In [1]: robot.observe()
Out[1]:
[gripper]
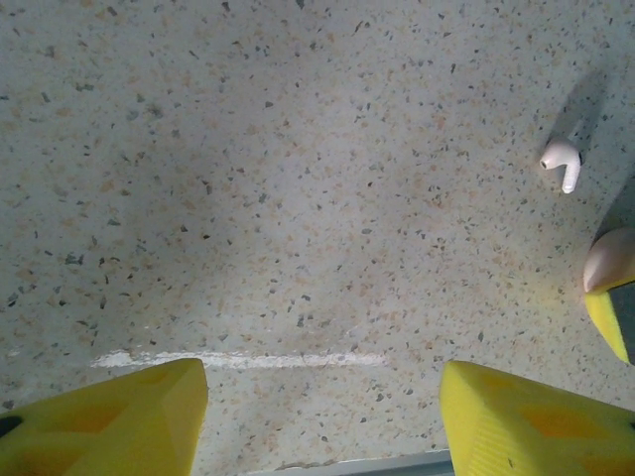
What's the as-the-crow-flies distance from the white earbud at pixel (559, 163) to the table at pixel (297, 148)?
13.4 cm
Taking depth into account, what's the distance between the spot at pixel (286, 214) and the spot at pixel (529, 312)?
14.9 cm
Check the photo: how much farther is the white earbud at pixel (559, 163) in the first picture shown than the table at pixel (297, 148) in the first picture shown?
3.8 cm
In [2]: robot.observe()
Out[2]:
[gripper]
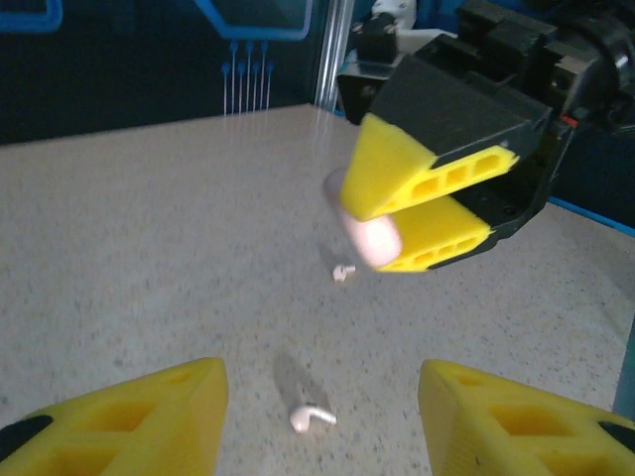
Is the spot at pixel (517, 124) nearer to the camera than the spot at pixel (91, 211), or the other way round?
The spot at pixel (517, 124)
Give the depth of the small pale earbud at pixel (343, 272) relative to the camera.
38.2 cm
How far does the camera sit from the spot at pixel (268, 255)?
40.3 cm
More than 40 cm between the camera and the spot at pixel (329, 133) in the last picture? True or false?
True
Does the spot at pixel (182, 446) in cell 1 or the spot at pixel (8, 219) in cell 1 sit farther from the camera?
The spot at pixel (8, 219) in cell 1
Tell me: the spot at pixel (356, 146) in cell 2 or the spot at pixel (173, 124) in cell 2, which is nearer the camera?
The spot at pixel (356, 146) in cell 2
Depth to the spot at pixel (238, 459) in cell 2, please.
23.0 cm
